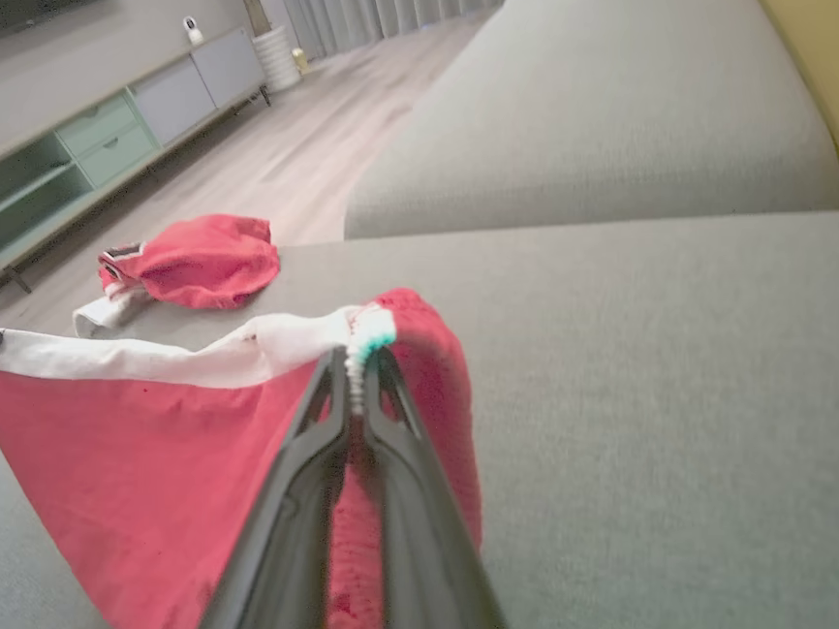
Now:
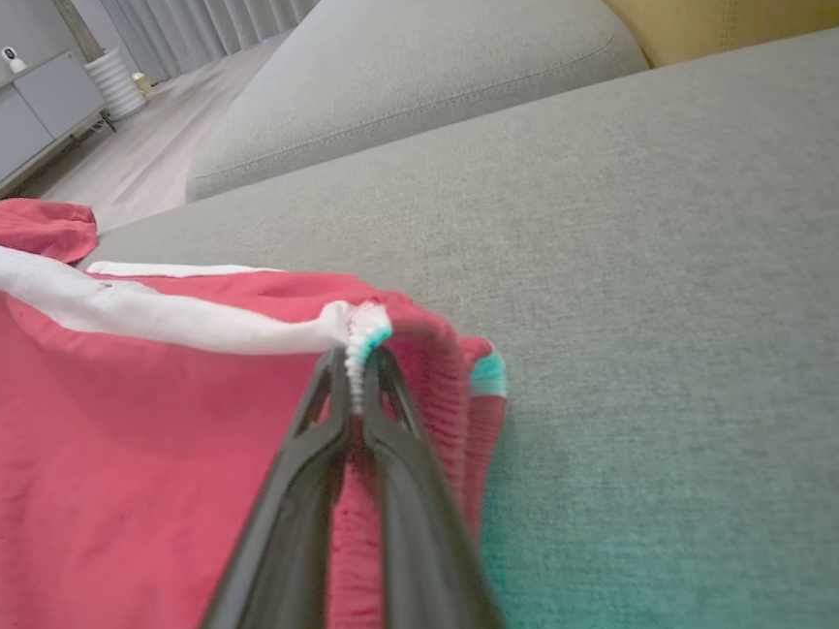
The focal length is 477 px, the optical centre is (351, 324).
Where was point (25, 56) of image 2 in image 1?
[203, 27]
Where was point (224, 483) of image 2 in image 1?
hidden
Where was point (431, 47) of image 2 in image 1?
[609, 118]
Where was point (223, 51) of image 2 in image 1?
[381, 34]
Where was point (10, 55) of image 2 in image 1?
[190, 25]
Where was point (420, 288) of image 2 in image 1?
[573, 425]
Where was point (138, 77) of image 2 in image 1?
[297, 53]
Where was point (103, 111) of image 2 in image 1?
[262, 85]
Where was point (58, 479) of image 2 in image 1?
hidden
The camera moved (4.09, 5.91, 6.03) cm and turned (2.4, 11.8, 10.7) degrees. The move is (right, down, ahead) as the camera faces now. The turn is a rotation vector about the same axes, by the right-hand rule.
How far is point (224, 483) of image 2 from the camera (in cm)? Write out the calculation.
Match in image 1: hidden, so can't triangulate
Estimated depth ≈ 14.7 cm
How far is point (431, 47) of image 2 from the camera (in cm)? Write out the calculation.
Match in image 1: (609, 118)
Lens distortion: small
With the camera's turn undone = (609, 118) rotated by (-2.4, -11.8, -10.7) degrees = (455, 124)
Parallax in y = 124 − 47 = 77 px
Pixels from centre = 124 − 324 = -200 px
Depth = (focal length × move down − pixels from centre × move ahead) ÷ parallax = (477 × 5.91 − (-200) × 6.03) ÷ 77 = (2819.07 − (-1206)) ÷ 77 = 4025.07 ÷ 77 = 52.3 cm
